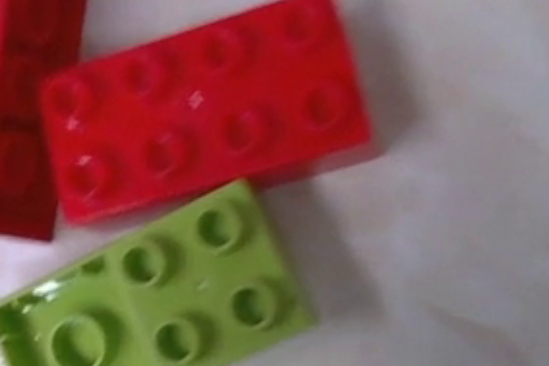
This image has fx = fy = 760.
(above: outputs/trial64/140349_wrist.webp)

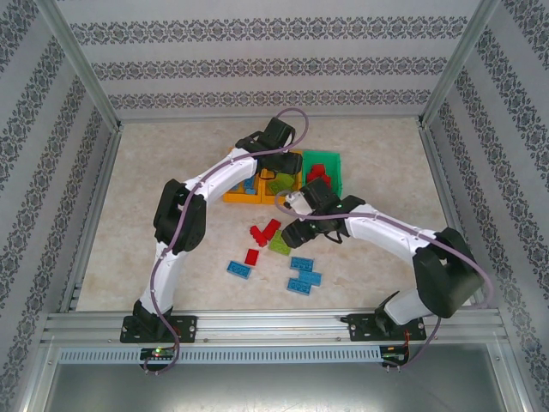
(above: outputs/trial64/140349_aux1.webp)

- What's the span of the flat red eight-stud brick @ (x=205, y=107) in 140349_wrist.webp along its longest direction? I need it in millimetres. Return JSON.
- {"answer_mm": 63}
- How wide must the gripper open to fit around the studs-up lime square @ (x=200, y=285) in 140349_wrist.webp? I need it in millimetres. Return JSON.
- {"answer_mm": 31}
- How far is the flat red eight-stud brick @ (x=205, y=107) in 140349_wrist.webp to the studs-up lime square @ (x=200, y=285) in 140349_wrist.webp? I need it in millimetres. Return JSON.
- {"answer_mm": 34}
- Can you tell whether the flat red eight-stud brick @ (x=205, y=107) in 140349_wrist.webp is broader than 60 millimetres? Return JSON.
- {"answer": false}
